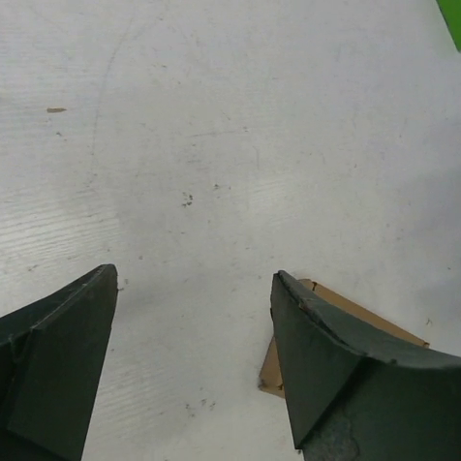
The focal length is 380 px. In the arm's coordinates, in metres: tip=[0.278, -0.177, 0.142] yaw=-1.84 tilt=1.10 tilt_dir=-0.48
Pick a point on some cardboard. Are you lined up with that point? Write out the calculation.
Cardboard: pixel (270, 379)
Spot straight below the gripper: (132, 286)
Gap right in the picture ≈ 0.107 m
Gap up in the picture ≈ -0.068 m
Picture right, in the arm's axes = (cos(yaw), sin(yaw)) = (cos(-1.84), sin(-1.84)) = (-0.266, -0.964)
Picture up, in the arm's axes = (-sin(yaw), cos(yaw)) = (0.964, -0.266)
Move = gap right * picture right + gap up * picture up = 0.107 * (-0.266, -0.964) + (-0.068) * (0.964, -0.266) = (-0.094, -0.085) m
Goal = tip + move = (0.278, -0.177) + (-0.094, -0.085) = (0.184, -0.262) m
Length of the move = sqrt((-0.094)^2 + (-0.085)^2) = 0.127 m
Lined up (within 0.02 m)? 0.127 >= 0.02, so no
